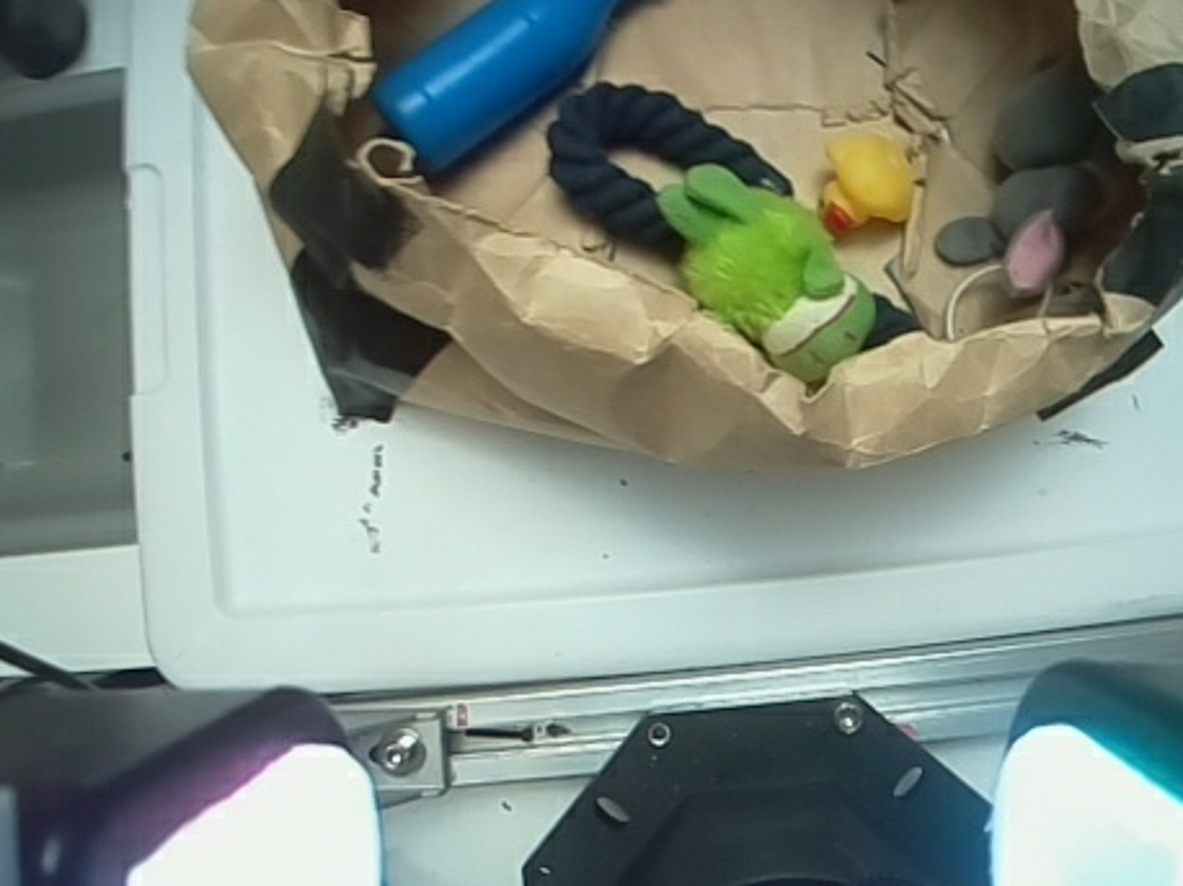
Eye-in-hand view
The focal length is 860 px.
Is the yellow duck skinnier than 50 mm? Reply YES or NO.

YES

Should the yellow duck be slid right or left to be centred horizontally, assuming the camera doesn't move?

left

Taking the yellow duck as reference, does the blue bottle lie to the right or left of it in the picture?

left

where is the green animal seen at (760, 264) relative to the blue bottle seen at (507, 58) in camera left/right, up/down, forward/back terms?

81 mm right, then 76 mm down, then 29 mm back

